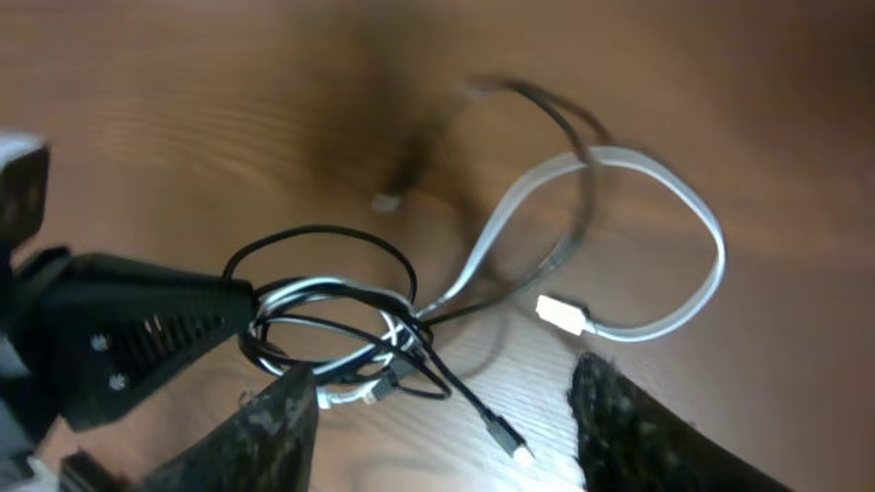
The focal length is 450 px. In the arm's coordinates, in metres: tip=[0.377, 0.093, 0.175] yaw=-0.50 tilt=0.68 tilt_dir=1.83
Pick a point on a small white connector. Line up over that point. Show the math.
Small white connector: pixel (563, 315)
Where the gripper would land: (590, 318)
Error right in the picture ≈ -0.015 m
Error up in the picture ≈ 0.001 m
Picture right, in the arm's axes = (cos(yaw), sin(yaw)) = (cos(-0.50), sin(-0.50)) = (0.878, -0.479)
Picture up, in the arm's axes = (-sin(yaw), cos(yaw)) = (0.479, 0.878)
Move = error right · picture right + error up · picture up = -0.015 · (0.878, -0.479) + 0.001 · (0.479, 0.878) = (-0.013, 0.008) m
New position = tip + move = (0.377, 0.093) + (-0.013, 0.008) = (0.364, 0.101) m
Length of the move = √((-0.013)² + 0.008²) = 0.015 m
Lined up before moving (within 0.02 m)? 0.015 < 0.02, so yes
